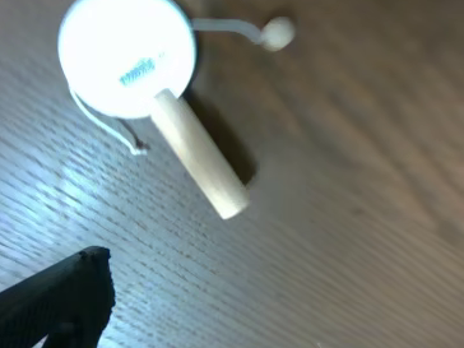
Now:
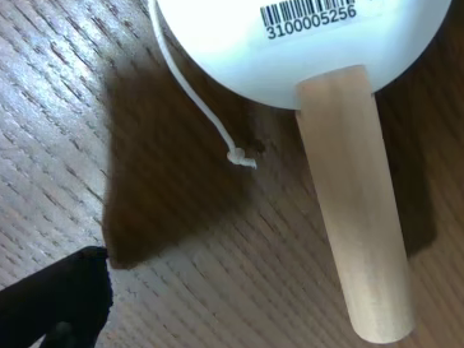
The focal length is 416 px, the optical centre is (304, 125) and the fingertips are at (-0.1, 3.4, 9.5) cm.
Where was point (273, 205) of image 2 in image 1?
[165, 174]
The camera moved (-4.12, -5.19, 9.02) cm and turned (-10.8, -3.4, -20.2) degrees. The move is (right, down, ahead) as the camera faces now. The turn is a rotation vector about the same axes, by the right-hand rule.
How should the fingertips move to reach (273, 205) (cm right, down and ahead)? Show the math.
In image 1: (165, 174)
Lens distortion: small
With the camera's turn undone = (165, 174) rotated by (10.8, 3.4, 20.2) degrees = (196, 51)
Disparity in y = 51 − 205 = -154 px
Pixels from centre = 51 − 125 = -74 px
Depth = (focal length × move down − pixels from centre × move ahead) ÷ disparity = (416 × (-5.19) − (-74) × 9.02) ÷ (-154) = (-2159.04 − (-667.48)) ÷ (-154) = -1491.56 ÷ (-154) = 9.7 cm
Right of the camera = (x − centre x) × depth ÷ focal length = (273 − 304) × 9.7 ÷ 416 = -0.7 cm
Down from the camera = (y − centre y) × depth ÷ focal length = (205 − 125) × 9.7 ÷ 416 = 1.9 cm
From the fingertips = (right, down, depth) − fingertips = (-0.7, 1.9, 9.7) − (-0.1, 3.4, 9.5) = (-0.6, -1.5, 0.2) cm
Between the fingers? maybe
